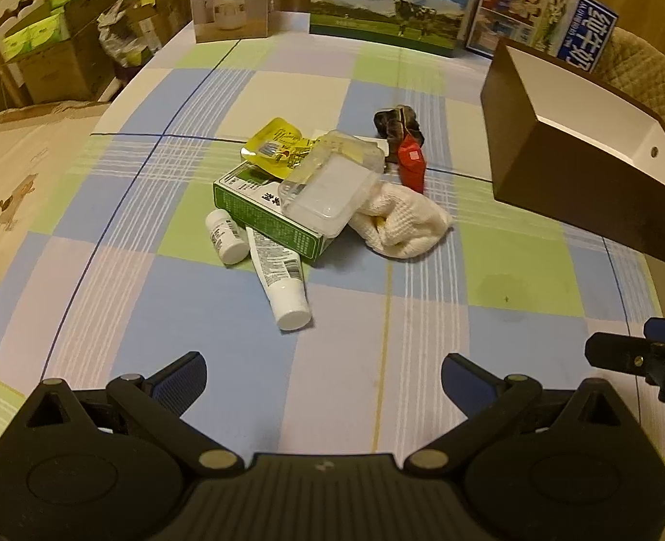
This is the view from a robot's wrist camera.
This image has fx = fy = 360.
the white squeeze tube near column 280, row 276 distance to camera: 28.8 cm
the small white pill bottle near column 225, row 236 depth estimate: 30.0 cm
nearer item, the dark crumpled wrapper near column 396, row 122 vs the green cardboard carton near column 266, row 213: the green cardboard carton
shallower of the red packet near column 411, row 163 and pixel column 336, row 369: pixel column 336, row 369
